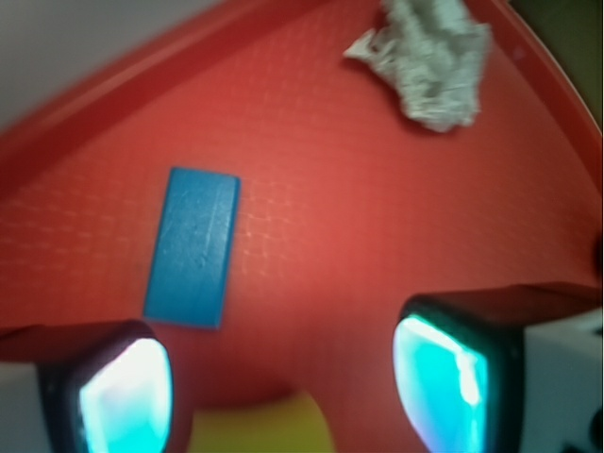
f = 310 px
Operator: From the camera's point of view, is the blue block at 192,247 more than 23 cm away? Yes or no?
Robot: No.
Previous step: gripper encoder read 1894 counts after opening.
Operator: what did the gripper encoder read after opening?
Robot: 1894 counts
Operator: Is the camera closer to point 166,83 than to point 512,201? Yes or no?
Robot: Yes.
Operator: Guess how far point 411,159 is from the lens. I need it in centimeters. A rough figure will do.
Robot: Roughly 16 cm.
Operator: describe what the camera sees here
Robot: Looking down at a red tray holding a blue rectangular block, a crumpled whitish wad and a yellow object partly in view, with gripper fingers at the bottom corners.
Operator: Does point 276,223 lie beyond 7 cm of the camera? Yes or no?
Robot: Yes.
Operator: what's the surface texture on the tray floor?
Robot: A raised, net-like pattern
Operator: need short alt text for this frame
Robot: Wrist camera view of a blue block and a crumpled wad in a red tray.
